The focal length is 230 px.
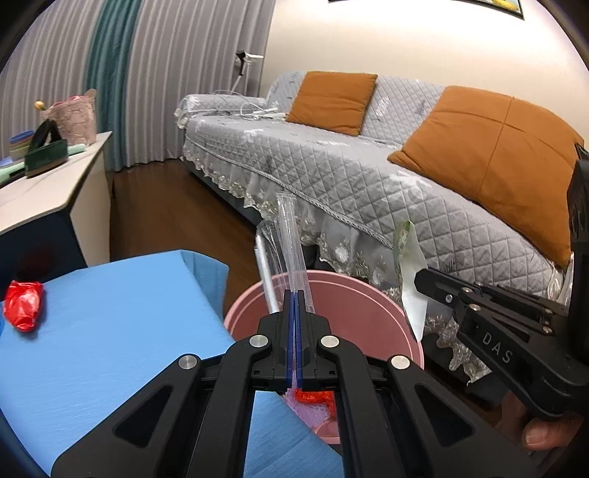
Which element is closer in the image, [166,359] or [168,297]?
[166,359]

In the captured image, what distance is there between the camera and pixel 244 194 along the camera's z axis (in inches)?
33.09

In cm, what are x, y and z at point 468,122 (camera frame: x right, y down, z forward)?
(39.9, -27.1, 35.2)

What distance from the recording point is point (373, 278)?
497mm

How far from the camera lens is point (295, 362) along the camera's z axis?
0.074 meters

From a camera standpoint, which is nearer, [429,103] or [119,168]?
[429,103]

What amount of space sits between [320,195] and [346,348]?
0.504 m

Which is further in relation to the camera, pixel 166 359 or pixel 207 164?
pixel 207 164

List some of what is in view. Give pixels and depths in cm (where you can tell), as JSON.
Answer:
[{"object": "pink bin", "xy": [353, 294], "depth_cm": 33.5}, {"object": "pouch", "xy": [410, 275], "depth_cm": 14.9}, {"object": "red wrapper", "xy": [24, 305]}, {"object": "blue table", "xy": [110, 331], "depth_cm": 15.2}, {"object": "grey quilted sofa", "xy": [331, 172], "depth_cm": 51.4}, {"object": "clear plastic straw wrapper", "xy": [289, 235]}]

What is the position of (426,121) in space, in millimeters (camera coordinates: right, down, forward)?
(342, -307, 457)

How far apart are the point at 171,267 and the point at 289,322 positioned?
21.6cm

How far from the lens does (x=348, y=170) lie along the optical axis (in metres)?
0.480

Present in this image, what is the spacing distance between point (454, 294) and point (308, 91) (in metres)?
1.384

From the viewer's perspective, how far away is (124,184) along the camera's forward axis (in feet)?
3.981

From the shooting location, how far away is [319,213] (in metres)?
0.571

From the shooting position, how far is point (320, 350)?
2.90 inches

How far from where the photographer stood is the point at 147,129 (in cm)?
147.0

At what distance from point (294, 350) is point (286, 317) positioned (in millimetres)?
18
